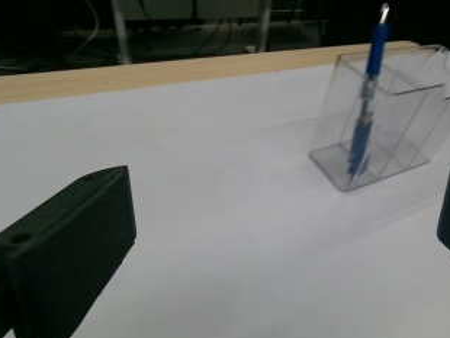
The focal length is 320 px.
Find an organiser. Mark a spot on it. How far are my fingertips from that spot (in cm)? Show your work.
Where the fingertips would meet: pixel (292, 195), depth ≈ 11.4 cm
Organiser: pixel (424, 122), depth ≈ 26.3 cm
Ahead = object depth − fingertip depth = 26.3 − 11.4 = 14.9 cm
Right of the fingertips ≈ 12.4 cm
Down from the fingertips ≈ -5.1 cm
Total distance = √(ahead² + right² + down²) = √(14.9² + 12.4² + (-5.1)²) = 20.0 cm
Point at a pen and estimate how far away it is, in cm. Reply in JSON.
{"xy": [365, 109], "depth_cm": 23.6}
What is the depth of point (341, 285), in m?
0.219
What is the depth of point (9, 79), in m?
0.365
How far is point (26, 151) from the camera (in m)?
0.266
